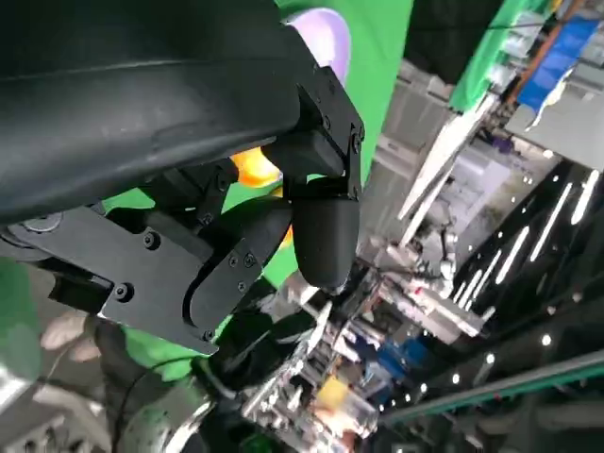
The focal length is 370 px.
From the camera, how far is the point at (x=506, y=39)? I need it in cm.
95.0 centimetres

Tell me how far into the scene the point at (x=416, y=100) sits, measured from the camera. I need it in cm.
126.3 centimetres

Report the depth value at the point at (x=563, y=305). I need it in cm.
346.9 centimetres

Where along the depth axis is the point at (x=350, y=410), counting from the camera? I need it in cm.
320.2 centimetres

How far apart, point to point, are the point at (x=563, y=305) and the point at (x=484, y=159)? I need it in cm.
206.3 centimetres

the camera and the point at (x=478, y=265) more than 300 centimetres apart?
yep

